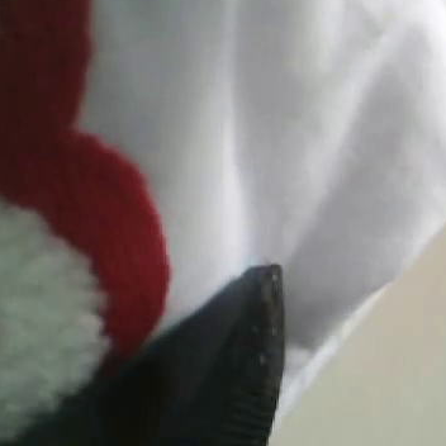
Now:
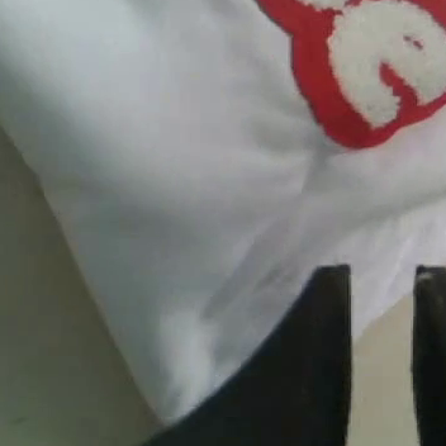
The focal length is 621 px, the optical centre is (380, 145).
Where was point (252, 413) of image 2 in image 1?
on the gripper
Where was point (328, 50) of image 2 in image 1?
out of view
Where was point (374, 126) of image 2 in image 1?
out of view
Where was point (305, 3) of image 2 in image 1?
out of view
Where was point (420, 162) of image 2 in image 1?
out of view
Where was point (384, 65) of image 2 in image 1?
out of view
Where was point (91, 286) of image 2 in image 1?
out of view
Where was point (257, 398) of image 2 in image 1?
on the gripper
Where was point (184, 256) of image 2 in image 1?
out of view
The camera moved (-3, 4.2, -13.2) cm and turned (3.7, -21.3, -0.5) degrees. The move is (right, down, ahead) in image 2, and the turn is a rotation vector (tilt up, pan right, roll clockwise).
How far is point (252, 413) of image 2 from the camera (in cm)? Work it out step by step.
Same point in image 1: it moves with the camera, so can't triangulate
Depth by eye ≈ 7.0 cm
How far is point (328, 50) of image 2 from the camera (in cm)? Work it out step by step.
Same point in image 1: out of view, so can't triangulate
Depth by eye ≈ 19.1 cm
